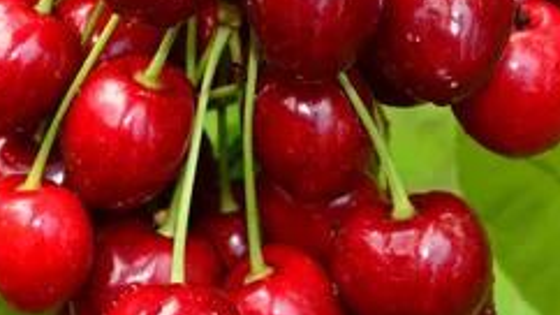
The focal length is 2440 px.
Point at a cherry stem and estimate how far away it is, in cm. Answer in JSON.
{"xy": [195, 156], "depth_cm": 33.6}
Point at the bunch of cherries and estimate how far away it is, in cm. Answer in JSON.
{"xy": [301, 98], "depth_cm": 33.5}
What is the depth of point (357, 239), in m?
0.336
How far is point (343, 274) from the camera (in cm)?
33.8
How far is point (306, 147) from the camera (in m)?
0.334
